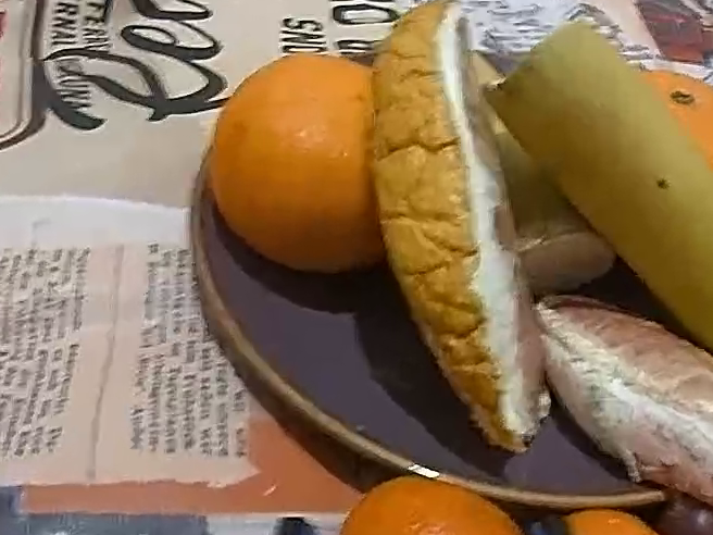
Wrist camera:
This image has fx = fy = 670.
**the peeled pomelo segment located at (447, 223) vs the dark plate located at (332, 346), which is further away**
The dark plate is further.

